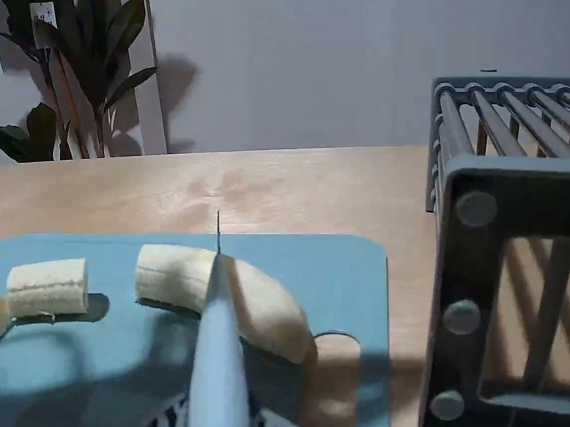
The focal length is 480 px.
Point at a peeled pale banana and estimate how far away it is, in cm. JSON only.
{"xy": [39, 288], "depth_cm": 23.3}
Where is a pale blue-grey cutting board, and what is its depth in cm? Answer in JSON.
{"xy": [57, 387], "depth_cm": 19.6}
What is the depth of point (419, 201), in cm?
34.3
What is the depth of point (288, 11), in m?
1.448
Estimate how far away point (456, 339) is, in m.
0.134
